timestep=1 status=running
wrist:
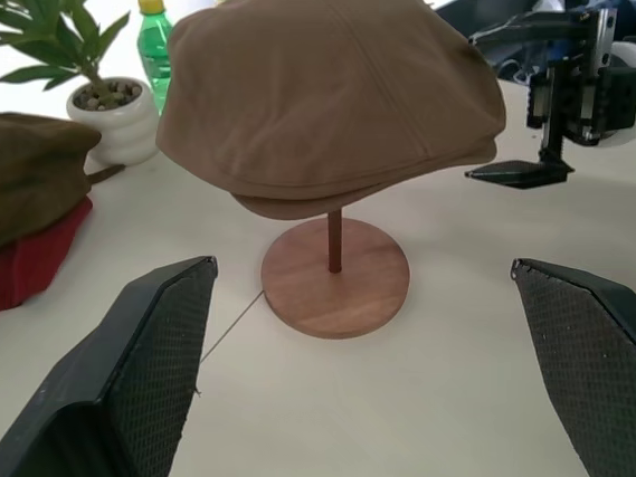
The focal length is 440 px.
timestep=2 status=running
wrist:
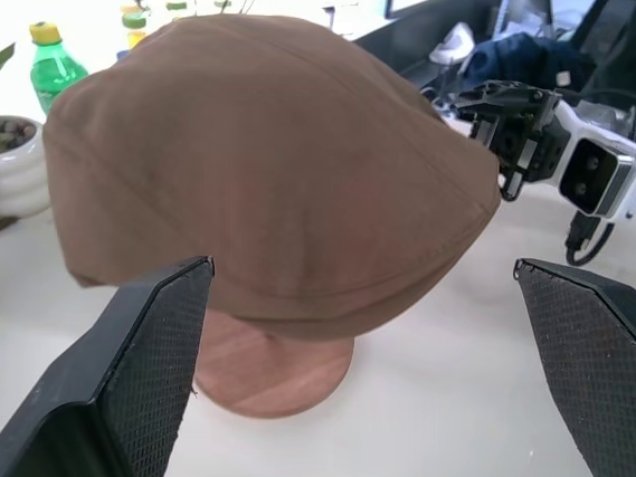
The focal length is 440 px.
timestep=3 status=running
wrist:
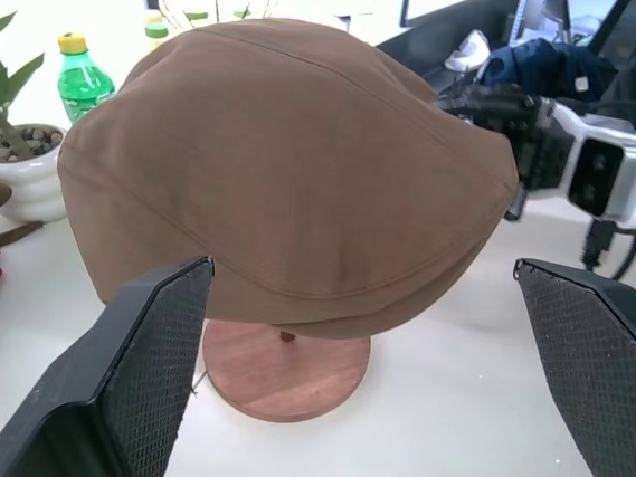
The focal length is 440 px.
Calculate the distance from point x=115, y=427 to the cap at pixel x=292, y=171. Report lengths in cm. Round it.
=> 14 cm.
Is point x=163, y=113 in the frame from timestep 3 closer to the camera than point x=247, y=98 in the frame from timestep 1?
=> Yep.
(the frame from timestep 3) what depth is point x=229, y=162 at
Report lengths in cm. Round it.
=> 19 cm.
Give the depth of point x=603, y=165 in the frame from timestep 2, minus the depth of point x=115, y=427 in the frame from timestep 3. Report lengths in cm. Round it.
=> 20 cm.
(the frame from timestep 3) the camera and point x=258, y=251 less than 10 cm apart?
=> Nope.
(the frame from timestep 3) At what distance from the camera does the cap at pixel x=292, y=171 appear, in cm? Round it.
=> 19 cm.
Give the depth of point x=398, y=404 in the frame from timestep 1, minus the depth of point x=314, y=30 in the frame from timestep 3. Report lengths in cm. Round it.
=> 11 cm.
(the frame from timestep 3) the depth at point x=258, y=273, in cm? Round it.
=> 19 cm.
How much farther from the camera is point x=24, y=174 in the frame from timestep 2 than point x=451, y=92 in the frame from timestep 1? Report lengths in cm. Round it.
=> 22 cm.
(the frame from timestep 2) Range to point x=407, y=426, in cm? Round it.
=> 33 cm.
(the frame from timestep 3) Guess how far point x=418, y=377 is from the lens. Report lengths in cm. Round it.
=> 36 cm.
